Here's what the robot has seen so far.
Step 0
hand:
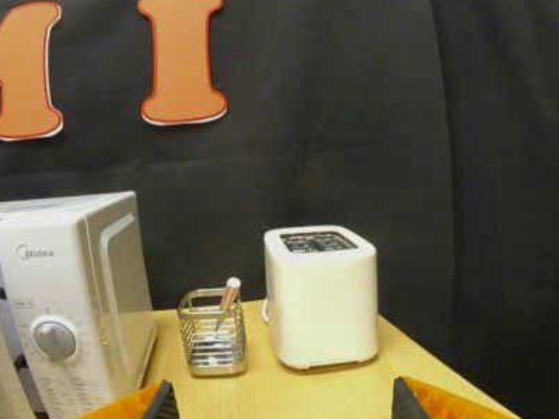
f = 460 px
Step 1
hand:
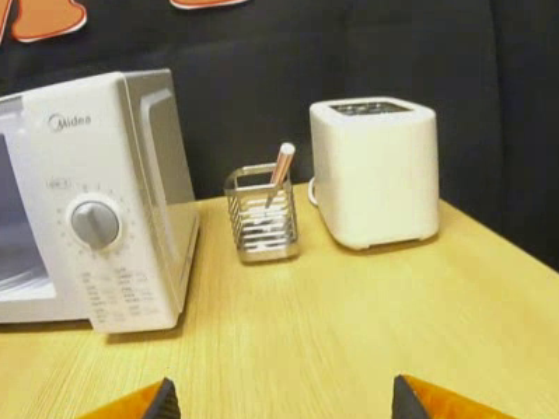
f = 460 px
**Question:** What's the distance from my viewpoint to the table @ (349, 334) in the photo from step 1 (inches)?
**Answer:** ~13.3 inches

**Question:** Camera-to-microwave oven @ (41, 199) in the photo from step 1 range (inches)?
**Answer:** ~12.3 inches

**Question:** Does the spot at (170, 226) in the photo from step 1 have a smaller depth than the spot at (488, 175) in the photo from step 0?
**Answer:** yes

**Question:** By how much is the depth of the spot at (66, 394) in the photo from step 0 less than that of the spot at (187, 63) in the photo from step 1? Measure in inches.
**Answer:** 14.9 inches

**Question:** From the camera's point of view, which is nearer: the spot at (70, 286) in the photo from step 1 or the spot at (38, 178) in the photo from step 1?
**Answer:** the spot at (38, 178) in the photo from step 1

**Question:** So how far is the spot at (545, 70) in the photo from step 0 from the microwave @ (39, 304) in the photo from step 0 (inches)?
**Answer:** ~31.4 inches

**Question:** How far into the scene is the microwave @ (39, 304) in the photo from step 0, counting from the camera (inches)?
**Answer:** ~12.8 inches

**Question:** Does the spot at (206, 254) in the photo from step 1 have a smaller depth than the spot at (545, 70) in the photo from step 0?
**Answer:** yes

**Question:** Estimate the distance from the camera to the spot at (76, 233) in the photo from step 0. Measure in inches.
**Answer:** ~12.9 inches

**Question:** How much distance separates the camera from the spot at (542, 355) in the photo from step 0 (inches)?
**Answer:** ~25.5 inches

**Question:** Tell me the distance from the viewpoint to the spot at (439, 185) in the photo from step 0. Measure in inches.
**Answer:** ~33.7 inches

